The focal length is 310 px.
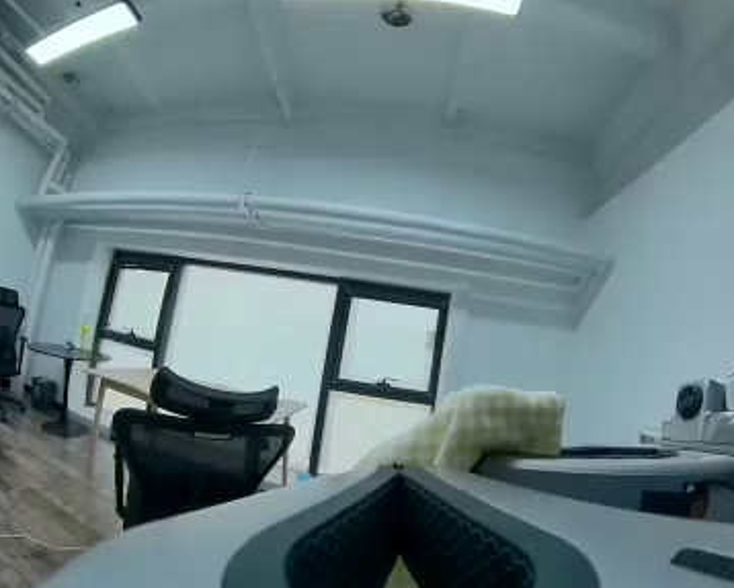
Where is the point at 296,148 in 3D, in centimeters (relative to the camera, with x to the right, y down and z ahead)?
(-66.7, -135.8, 276.8)

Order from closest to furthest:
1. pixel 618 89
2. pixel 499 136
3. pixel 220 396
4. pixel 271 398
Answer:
1. pixel 220 396
2. pixel 271 398
3. pixel 618 89
4. pixel 499 136

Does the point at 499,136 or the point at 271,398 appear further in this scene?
the point at 499,136

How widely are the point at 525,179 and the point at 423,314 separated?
157.6 centimetres

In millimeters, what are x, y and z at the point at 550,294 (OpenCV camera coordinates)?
(1613, -21, 2465)

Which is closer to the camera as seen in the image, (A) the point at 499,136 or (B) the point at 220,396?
(B) the point at 220,396

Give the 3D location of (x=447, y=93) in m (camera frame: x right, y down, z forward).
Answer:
(0.687, -1.812, 2.481)

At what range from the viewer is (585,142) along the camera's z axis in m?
2.506

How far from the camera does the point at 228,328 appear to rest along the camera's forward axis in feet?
9.595

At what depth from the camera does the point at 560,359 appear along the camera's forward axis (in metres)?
2.337

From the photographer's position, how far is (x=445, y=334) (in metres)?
2.524

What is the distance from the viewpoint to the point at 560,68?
1906 millimetres

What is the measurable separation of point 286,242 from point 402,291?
113.2 cm

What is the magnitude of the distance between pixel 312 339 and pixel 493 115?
8.825 ft

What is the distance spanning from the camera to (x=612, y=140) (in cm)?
211.8

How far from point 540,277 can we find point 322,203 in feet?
6.182

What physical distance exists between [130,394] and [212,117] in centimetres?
277.3

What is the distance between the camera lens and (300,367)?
2781 mm

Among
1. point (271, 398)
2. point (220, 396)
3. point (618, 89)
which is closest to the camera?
point (220, 396)

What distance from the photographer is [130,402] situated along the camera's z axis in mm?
2831

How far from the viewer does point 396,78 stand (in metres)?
2.453

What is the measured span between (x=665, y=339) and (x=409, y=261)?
1.922 meters

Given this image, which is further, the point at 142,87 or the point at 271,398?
the point at 142,87
